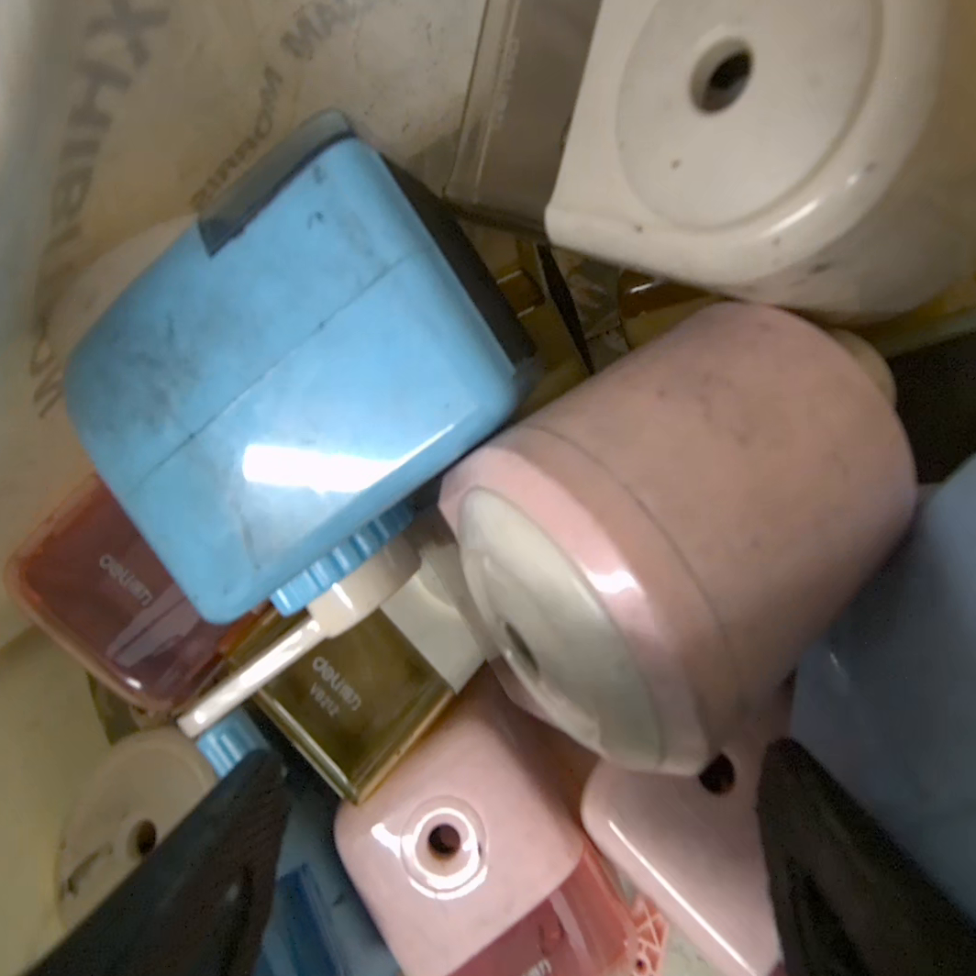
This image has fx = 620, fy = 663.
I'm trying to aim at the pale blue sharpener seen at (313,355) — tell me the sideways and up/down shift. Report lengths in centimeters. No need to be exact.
Left: 3 centimeters; up: 5 centimeters

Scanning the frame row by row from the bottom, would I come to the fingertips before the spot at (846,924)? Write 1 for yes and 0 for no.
0

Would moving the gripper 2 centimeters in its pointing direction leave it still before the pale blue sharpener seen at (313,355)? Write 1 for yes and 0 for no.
1

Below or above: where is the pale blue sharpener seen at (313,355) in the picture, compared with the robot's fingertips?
Above

